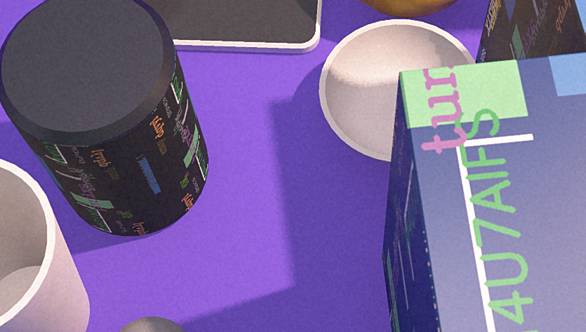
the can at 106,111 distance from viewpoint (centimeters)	38
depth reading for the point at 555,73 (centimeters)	29
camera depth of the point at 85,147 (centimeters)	38
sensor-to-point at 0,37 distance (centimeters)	52
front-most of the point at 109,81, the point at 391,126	point at 109,81
